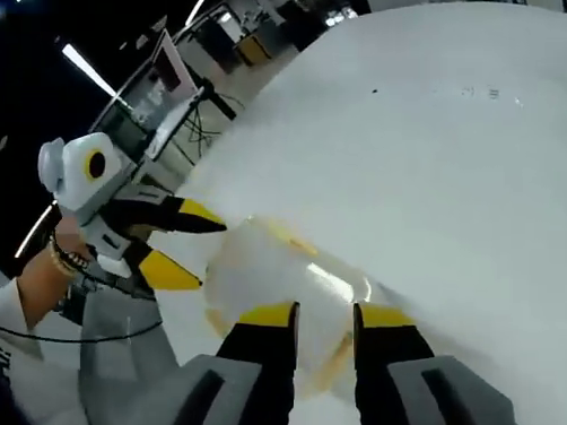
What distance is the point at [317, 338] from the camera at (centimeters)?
21.8 centimeters

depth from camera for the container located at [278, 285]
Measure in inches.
11.2 inches

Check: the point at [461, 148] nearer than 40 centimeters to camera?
Yes

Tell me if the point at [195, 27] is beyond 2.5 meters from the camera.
Yes

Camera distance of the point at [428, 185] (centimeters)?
22.2 centimeters

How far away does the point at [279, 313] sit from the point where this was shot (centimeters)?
9.5 centimeters

